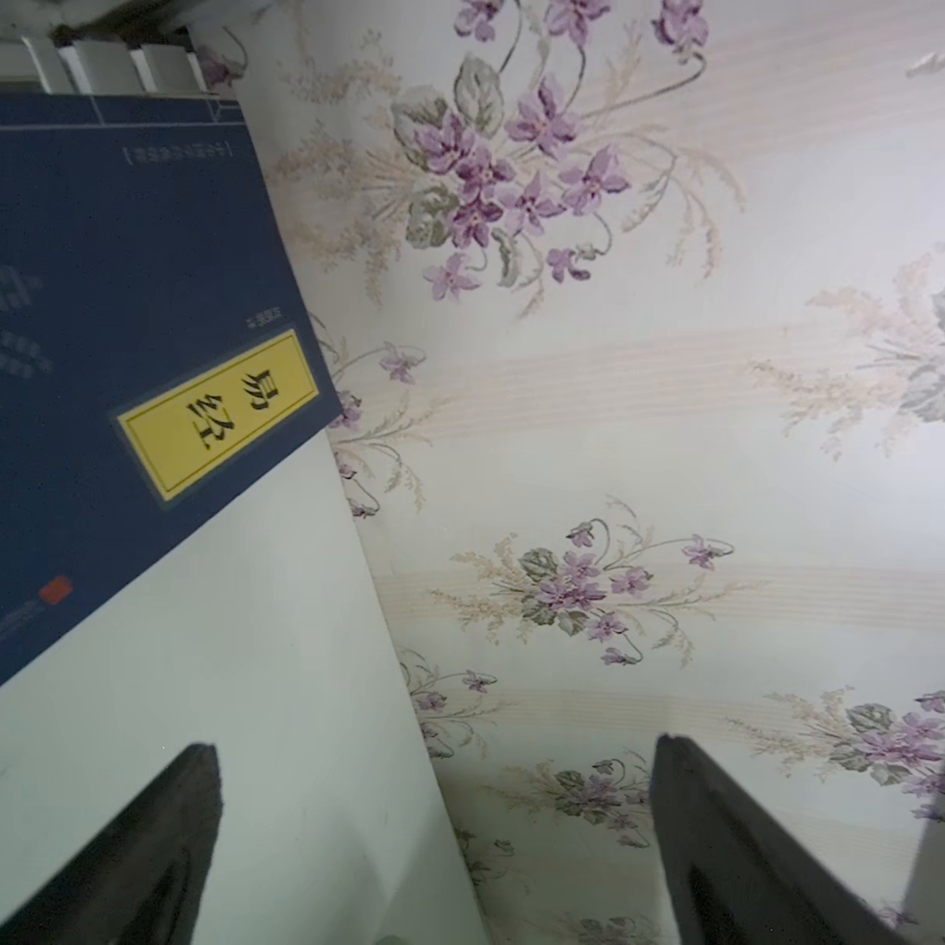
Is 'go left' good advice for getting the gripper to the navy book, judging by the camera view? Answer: yes
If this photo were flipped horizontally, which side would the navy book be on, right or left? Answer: right
